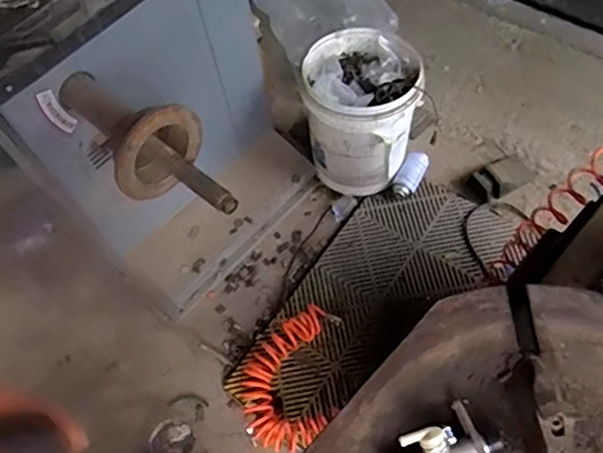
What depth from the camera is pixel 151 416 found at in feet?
4.368

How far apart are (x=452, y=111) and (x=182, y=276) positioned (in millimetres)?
905

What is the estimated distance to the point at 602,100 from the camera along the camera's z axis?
5.766 feet

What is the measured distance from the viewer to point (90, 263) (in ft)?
4.856

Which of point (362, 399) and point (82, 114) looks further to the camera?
point (82, 114)

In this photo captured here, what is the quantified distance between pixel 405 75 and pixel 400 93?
6.6 centimetres

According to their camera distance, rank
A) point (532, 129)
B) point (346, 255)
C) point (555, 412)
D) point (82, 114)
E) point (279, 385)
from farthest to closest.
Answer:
point (532, 129), point (346, 255), point (279, 385), point (82, 114), point (555, 412)

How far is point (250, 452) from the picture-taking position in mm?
1261

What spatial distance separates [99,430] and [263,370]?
39.5 centimetres

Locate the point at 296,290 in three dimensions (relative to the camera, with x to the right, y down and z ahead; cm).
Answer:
(-1.1, 15.7, 145.5)

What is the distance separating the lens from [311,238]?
1526mm

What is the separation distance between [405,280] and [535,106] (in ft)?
2.335

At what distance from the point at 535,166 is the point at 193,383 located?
3.541 ft

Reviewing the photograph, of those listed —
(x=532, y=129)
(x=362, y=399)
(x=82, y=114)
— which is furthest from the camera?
(x=532, y=129)

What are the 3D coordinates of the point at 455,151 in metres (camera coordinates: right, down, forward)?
(0.430, -0.209, 1.645)

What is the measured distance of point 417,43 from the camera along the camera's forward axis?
185.7 centimetres

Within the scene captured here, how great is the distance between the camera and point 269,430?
126.7 centimetres

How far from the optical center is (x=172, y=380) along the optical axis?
53.63 inches

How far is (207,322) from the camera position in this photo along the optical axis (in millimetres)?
1415

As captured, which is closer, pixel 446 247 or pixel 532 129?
pixel 446 247

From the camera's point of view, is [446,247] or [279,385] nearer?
[279,385]

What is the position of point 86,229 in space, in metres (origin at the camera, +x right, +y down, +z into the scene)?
(-0.537, 0.006, 1.471)

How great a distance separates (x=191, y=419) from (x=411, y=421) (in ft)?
2.455
